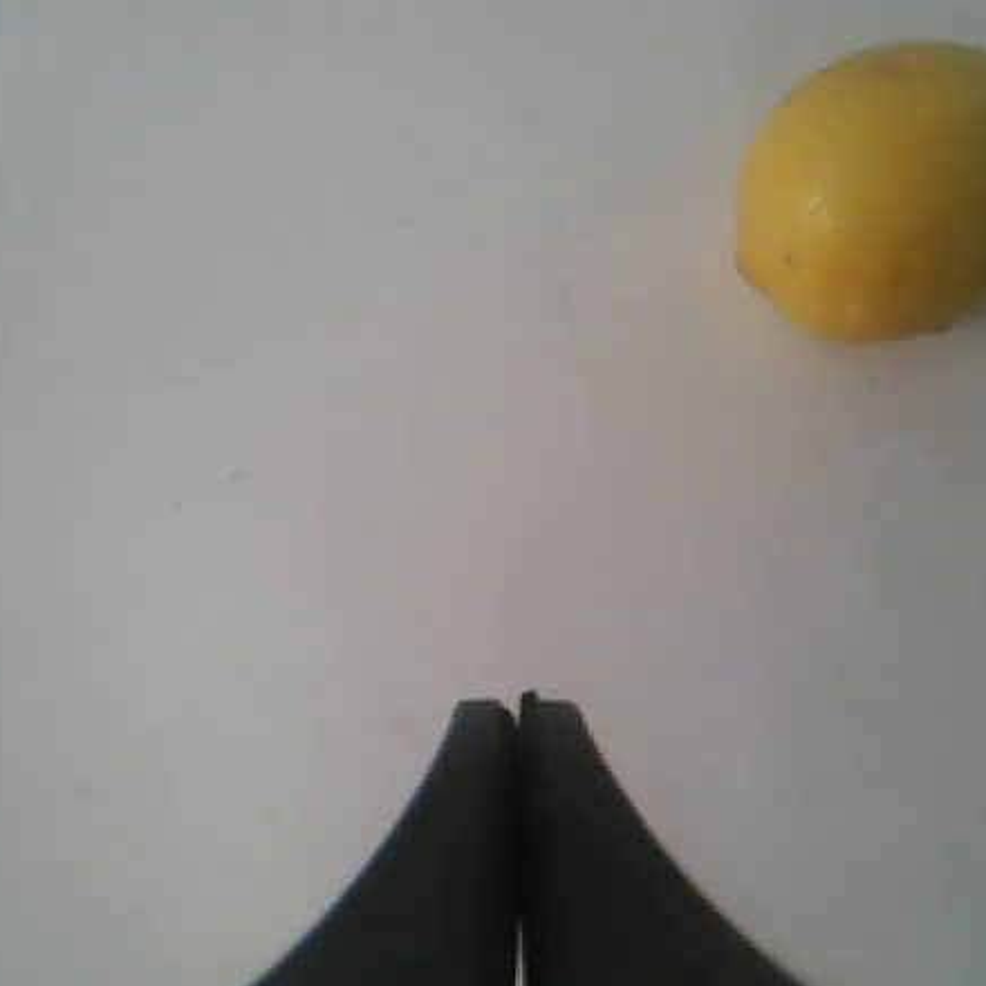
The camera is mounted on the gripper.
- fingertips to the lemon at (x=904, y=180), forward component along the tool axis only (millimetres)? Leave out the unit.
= 110
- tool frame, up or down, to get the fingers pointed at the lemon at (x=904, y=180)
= up
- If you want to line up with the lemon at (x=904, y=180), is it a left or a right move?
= right
